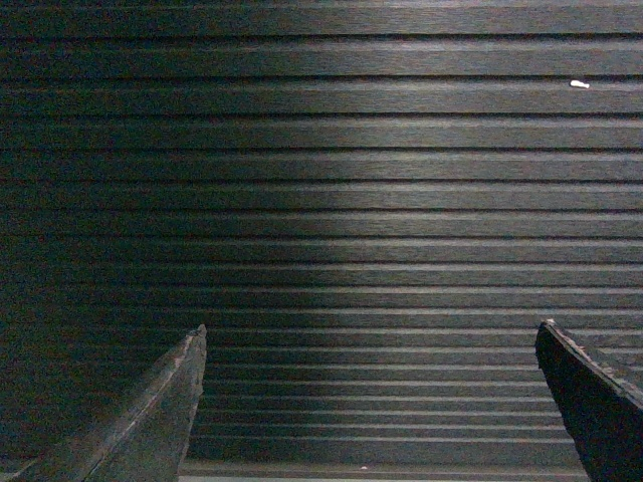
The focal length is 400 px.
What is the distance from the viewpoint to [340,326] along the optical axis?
353 millimetres

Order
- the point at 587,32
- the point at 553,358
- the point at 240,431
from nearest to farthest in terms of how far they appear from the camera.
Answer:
the point at 553,358, the point at 587,32, the point at 240,431

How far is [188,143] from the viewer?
274mm

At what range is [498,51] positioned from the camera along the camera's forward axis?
245mm

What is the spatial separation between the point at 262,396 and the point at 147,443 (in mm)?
349

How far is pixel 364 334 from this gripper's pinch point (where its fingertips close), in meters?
0.26

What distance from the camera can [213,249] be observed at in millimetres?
316

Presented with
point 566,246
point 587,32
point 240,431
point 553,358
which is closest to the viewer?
point 553,358

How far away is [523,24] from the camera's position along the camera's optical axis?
0.24 m

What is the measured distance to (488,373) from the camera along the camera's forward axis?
1.220 ft

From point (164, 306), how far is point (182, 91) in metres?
0.18

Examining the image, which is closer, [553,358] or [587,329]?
[553,358]

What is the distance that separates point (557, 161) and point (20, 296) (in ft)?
1.42

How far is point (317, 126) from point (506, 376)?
0.28 meters

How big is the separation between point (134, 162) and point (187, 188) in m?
0.04

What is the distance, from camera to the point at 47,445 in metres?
0.43

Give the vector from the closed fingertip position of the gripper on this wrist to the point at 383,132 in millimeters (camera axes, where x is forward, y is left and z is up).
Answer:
(166, -27, 100)

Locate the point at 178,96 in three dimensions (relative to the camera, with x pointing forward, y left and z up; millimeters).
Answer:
(260, 98, 99)

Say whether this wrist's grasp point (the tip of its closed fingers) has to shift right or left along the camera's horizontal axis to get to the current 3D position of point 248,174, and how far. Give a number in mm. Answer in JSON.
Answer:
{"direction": "left", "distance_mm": 66}

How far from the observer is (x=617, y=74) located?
0.818ft

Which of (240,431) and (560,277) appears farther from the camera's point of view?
(240,431)

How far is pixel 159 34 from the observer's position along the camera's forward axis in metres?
0.24

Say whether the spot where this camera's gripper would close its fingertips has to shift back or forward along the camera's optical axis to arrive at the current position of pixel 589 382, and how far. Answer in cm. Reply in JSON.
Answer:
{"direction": "back", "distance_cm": 2.3}

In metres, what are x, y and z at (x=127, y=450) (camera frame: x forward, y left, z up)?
(0.067, 0.034, -0.034)

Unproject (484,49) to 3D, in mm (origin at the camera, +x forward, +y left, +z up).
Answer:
(245, -95, 122)

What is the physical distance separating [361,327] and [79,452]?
29.9 cm

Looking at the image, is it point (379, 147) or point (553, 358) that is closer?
point (553, 358)
